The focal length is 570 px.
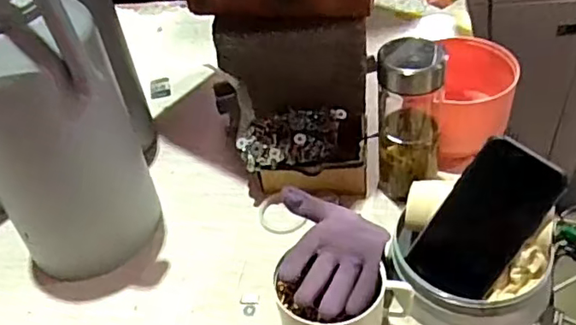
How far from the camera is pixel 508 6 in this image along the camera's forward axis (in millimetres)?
1145

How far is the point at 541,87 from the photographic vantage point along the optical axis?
49.11 inches

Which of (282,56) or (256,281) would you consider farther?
(282,56)

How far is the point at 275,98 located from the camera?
0.738 m

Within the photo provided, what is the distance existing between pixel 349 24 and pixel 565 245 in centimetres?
104.6

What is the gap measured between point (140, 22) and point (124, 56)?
1.082 feet

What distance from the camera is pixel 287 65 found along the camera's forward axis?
717 millimetres

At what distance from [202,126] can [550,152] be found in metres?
0.916

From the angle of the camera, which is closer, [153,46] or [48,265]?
[48,265]

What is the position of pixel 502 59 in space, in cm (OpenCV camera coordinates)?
(28.6, -13.7, 75.4)

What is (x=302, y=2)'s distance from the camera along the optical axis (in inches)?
26.71

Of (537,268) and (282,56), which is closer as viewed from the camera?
(537,268)

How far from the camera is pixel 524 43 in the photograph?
47.07 inches

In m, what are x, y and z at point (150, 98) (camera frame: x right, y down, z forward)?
(-0.220, -0.102, 0.905)

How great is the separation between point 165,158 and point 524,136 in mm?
899

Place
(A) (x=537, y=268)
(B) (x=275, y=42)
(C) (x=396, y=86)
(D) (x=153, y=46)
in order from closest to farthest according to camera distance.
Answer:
1. (A) (x=537, y=268)
2. (C) (x=396, y=86)
3. (B) (x=275, y=42)
4. (D) (x=153, y=46)

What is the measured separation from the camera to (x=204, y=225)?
2.342ft

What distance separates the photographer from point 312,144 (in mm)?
692

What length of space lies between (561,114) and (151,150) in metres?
0.957

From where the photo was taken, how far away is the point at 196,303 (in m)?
0.630

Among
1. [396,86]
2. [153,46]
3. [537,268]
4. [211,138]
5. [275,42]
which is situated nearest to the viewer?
[537,268]

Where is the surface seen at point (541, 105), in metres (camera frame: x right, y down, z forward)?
(0.571, -0.128, 1.273)

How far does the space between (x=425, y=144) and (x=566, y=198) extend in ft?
4.178
